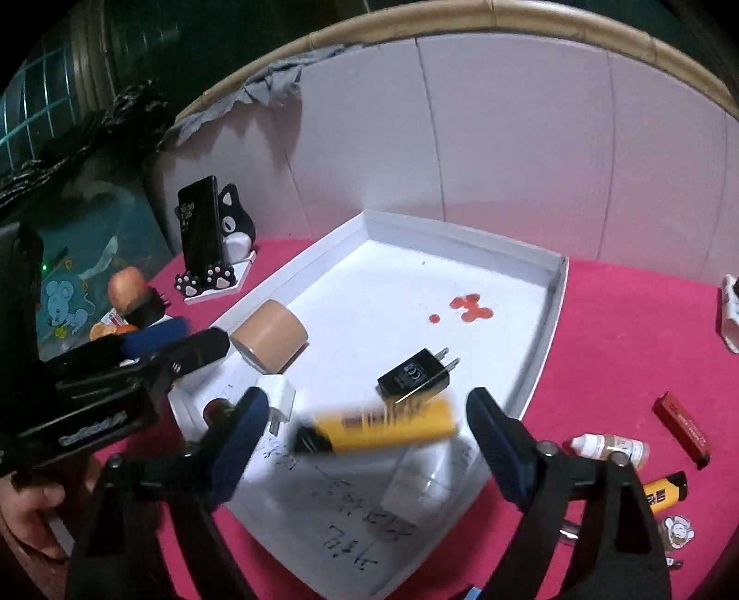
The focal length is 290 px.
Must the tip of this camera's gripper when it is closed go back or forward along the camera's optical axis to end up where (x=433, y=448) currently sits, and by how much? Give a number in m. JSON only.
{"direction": "forward", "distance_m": 0.023}

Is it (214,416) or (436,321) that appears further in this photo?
(436,321)

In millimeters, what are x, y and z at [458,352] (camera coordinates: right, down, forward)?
(72, 32, 212)

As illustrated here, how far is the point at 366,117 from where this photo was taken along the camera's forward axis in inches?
10.08

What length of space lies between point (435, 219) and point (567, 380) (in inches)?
8.91

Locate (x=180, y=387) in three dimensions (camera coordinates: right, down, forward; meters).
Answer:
(-0.176, 0.072, 0.221)

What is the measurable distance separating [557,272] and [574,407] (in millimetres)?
129

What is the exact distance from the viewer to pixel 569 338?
0.635ft

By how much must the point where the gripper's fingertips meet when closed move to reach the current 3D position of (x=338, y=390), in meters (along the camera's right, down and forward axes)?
(-0.023, 0.024, 0.081)

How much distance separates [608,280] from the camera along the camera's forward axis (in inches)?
8.83

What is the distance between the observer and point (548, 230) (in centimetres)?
25.9

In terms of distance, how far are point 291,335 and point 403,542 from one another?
0.565ft

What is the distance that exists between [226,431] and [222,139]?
1.391ft

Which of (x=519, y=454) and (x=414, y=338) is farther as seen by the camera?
(x=414, y=338)

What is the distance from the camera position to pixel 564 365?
0.178 metres

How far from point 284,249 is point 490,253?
0.286 meters

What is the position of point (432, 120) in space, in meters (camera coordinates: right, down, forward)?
(0.067, -0.193, 0.236)

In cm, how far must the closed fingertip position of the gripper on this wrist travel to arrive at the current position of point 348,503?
8.4

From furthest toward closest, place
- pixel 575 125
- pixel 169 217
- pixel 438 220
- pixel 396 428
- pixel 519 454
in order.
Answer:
pixel 169 217 > pixel 438 220 > pixel 575 125 > pixel 396 428 > pixel 519 454

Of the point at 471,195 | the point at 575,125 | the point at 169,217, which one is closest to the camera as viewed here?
the point at 575,125

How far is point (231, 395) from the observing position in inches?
8.84

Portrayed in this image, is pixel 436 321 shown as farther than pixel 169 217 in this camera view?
No

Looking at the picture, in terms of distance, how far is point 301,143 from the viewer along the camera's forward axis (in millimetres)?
303

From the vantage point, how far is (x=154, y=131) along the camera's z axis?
331 millimetres

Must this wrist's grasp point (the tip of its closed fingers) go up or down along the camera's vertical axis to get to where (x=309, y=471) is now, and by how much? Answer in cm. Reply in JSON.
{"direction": "down", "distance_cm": 7.0}

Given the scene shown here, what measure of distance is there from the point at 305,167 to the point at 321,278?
0.148 metres

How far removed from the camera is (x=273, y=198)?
37.9cm
